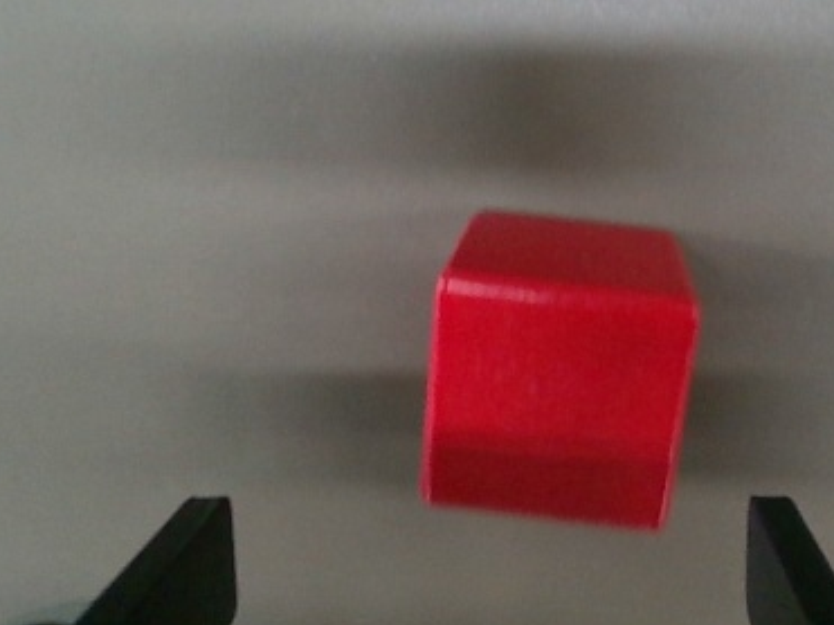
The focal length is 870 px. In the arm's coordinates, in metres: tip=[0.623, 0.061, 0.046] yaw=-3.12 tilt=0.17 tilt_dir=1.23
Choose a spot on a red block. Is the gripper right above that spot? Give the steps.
Red block: at (563, 369)
Going straight down, the gripper lands at: (495, 498)
Offset right in the image ≈ 0.014 m
Offset up in the image ≈ 0.027 m
Image right, in the arm's axes = (cos(yaw), sin(yaw)) = (cos(-3.12), sin(-3.12)) = (-1.000, -0.022)
Image up, in the arm's axes = (-sin(yaw), cos(yaw)) = (0.022, -1.000)
Move = offset right × image right + offset up × image up = 0.014 × (-1.000, -0.022) + 0.027 × (0.022, -1.000) = (-0.013, -0.027) m
New position = tip + move = (0.623, 0.061) + (-0.013, -0.027) = (0.610, 0.034) m
Distance to move = √((-0.013)² + (-0.027)²) = 0.030 m
Lined up (within 0.02 m)? 0.030 ≥ 0.02, so no
